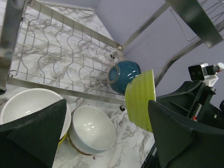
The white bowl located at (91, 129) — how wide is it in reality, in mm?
111mm
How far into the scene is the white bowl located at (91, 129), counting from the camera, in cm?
35.7cm
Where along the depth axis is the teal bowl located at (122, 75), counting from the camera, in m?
0.422m
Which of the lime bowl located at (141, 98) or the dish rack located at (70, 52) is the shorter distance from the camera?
the lime bowl
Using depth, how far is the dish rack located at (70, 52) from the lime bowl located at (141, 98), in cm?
38.6cm
